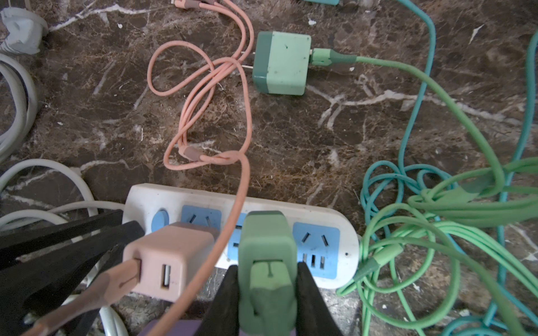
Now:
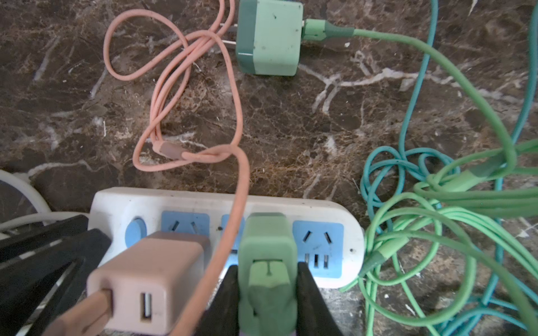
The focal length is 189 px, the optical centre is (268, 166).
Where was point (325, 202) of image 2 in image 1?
[325, 209]
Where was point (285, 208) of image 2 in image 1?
[286, 210]
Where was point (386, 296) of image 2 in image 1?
[384, 306]
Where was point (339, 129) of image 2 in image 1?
[342, 144]
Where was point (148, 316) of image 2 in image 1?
[166, 284]
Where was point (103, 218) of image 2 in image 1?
[135, 208]
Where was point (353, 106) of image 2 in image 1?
[356, 123]
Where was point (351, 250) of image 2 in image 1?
[346, 254]
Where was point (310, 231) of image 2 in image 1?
[309, 233]
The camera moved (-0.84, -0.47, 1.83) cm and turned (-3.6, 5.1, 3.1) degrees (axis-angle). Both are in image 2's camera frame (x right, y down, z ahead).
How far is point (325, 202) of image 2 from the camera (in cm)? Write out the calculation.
In image 1: (325, 209)
Lens distortion: small
With the camera's turn undone = (325, 209) rotated by (3.6, -5.1, -3.1) degrees = (308, 193)
Disparity in x = 308 - 325 = -17 px
Pixels from centre = 308 - 268 = 40 px
Depth = (focal length × move right - pixels from centre × move ahead) / disparity = (189 × (-0.84) - 40 × 1.83) / (-17) = (-158.76 - 73.2) / (-17) = -231.96 / (-17) = 13.6 cm
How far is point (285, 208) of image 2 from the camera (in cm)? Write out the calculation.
In image 1: (286, 210)
Lens distortion: small
With the camera's turn undone = (286, 210) rotated by (3.6, -5.1, -3.1) degrees = (271, 197)
Disparity in x = 271 - 285 = -14 px
Pixels from centre = 271 - 268 = 3 px
Depth = (focal length × move right - pixels from centre × move ahead) / disparity = (189 × (-0.84) - 3 × 1.83) / (-14) = (-158.76 - 5.49) / (-14) = -164.25 / (-14) = 11.7 cm
